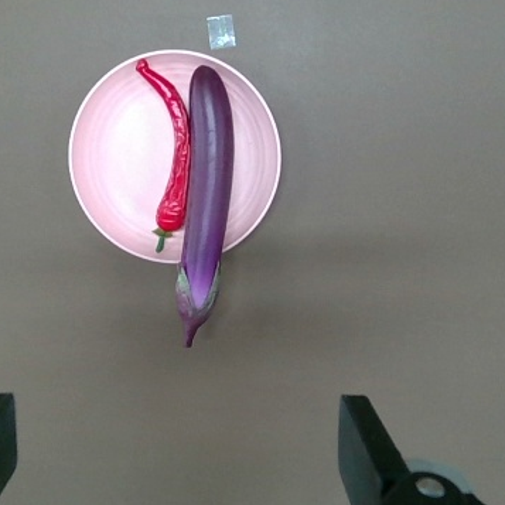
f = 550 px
If the end effector travels 0.2 metres straight along where it's pointed, does it stop short of the pink plate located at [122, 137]? Write 1 for yes and 0 for no.
1
If the gripper moves 0.7 metres in the direction it points, is it still short of the long purple eggplant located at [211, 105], or not? Write 1 for yes and 0 for no.
0
How far laterally do the gripper fingers have to travel to be aligned with the long purple eggplant? Reply in plain English.
Looks like 0.008 metres to the right.
Give me the in-plane correction for aiming the gripper at the pink plate. Reply in plain English.
0.077 metres to the left and 0.089 metres up, then it's aligned.
Would you need to slide right to line up with the red chili? Write 1 for yes and 0 for no.
0
in gripper frame, up/down to the long purple eggplant? Reply in plain English.
Roughly 0.116 metres up.
How much distance separates the camera from the red chili? Reply in plain English.
Roughly 0.507 metres from the viewpoint.
